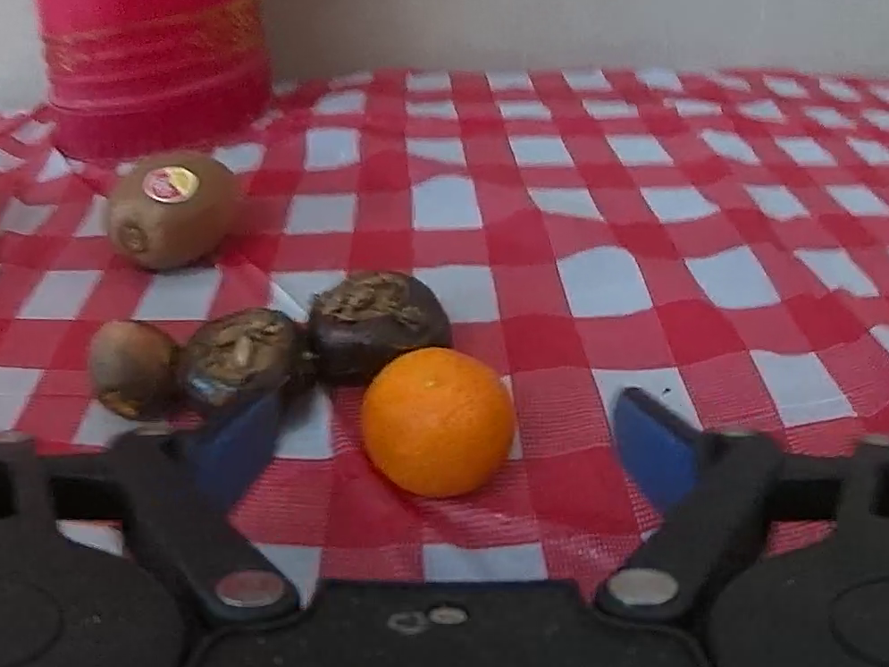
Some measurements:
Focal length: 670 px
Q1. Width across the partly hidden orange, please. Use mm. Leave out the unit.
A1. 37

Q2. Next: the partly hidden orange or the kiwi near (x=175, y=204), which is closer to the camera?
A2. partly hidden orange

